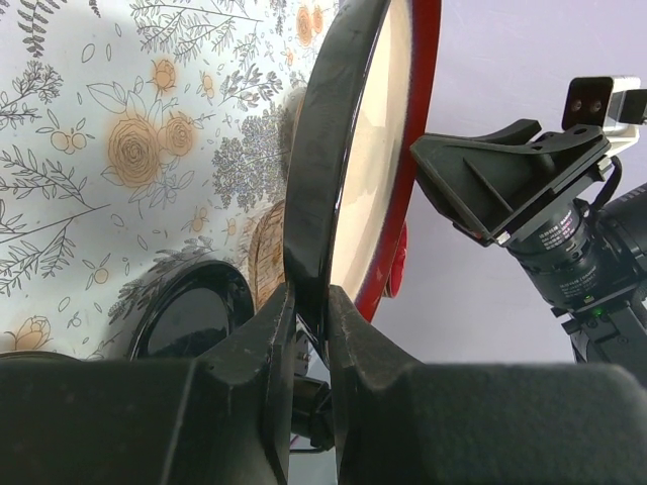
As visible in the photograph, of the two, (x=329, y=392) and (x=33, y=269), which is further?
(x=329, y=392)

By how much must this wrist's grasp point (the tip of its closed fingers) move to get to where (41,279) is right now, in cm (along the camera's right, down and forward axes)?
(-13.5, -0.1, 4.6)

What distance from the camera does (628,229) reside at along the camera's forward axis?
0.929 ft

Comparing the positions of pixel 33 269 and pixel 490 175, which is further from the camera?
pixel 490 175

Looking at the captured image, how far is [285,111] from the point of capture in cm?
41.1

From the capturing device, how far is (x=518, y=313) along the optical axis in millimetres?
594

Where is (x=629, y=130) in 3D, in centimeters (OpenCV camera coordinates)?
(22.0, -8.1, 27.5)

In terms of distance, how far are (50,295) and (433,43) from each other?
0.252 meters

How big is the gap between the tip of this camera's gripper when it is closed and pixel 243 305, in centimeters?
21.0

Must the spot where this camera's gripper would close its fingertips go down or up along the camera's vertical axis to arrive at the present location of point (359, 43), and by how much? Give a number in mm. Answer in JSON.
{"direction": "up", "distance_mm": 75}

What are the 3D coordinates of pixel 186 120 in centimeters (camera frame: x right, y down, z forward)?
(-9.1, -8.8, 27.8)

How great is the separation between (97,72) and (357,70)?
17.0cm

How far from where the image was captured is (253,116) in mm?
356

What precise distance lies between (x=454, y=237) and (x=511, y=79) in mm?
226

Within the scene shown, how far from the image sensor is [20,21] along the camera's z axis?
6.84 inches

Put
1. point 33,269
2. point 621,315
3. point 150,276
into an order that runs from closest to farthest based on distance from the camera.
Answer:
point 33,269, point 150,276, point 621,315

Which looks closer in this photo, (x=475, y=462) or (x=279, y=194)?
(x=475, y=462)

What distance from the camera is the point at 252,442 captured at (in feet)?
0.190

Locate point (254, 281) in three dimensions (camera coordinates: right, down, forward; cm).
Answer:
(-5.8, 3.4, 37.9)

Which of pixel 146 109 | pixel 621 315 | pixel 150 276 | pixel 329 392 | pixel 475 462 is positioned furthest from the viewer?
pixel 329 392

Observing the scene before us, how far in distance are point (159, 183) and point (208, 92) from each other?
85 mm

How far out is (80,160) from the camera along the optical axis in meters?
0.207

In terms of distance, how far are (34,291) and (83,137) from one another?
0.082m

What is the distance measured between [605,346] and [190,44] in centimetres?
37.0

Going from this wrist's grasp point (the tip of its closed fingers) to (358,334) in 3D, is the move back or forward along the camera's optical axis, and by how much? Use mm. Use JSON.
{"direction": "back", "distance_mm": 55}

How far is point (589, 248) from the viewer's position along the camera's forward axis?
0.952 feet

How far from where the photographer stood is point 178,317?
285mm
